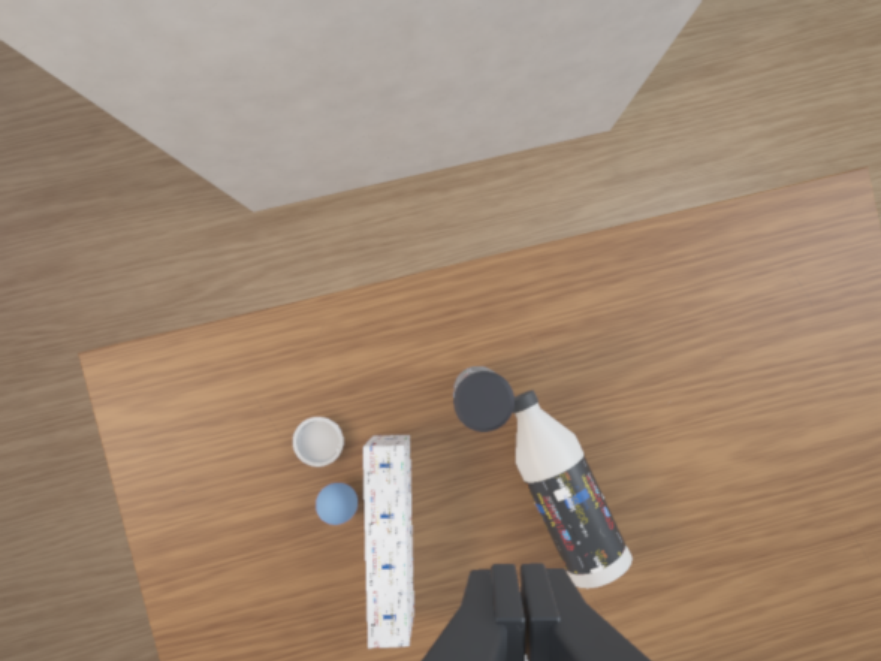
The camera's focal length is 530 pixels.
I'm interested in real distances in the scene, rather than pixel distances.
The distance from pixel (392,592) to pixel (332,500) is 11 centimeters.
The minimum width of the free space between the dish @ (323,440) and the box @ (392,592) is 3 centimeters.
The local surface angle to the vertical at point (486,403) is 90°.
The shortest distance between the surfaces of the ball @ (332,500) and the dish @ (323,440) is 2 centimeters.
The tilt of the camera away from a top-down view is 2°.
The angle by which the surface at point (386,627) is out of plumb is 90°.
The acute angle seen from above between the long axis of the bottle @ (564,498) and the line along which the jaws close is 66°.
